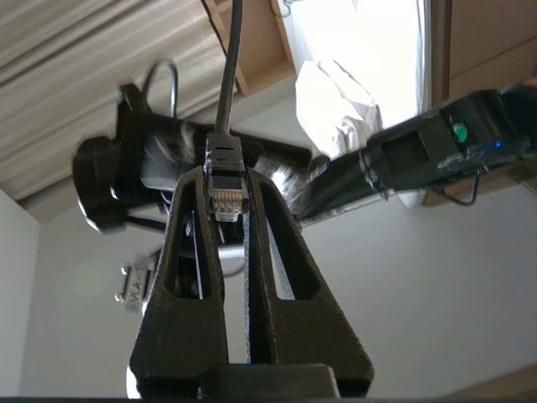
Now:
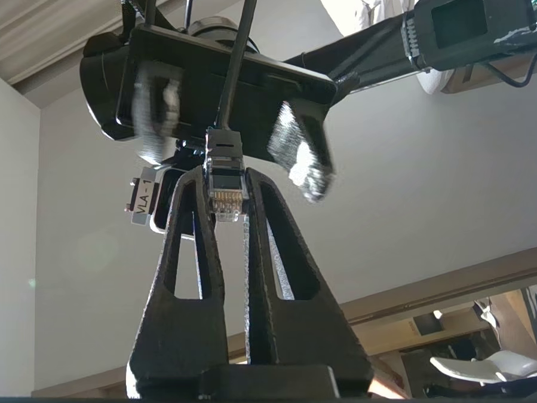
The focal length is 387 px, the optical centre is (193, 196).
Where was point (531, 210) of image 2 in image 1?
[531, 320]
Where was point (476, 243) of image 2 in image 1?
[482, 356]
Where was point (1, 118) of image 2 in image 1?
[2, 231]
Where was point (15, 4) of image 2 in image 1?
[28, 130]
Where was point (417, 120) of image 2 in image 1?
[402, 231]
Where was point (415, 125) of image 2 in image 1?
[401, 237]
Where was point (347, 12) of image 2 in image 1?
[325, 137]
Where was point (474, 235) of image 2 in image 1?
[479, 348]
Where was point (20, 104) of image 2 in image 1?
[21, 218]
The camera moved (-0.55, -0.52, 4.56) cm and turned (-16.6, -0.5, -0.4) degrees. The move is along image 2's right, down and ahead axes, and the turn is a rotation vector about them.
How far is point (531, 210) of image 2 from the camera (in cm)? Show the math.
Same point in image 1: (531, 320)
Lens distortion: too large to triangulate
Depth ≈ 136.0 cm
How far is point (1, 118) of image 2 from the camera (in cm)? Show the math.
Same point in image 1: (2, 231)
Lens distortion: small
Corrected for the turn = (2, 231) rotated by (16.6, 0.5, 0.4) degrees = (3, 116)
Disparity in x = 3 - 1 = 2 px, too small to triangulate
Depth ≈ 261.6 cm
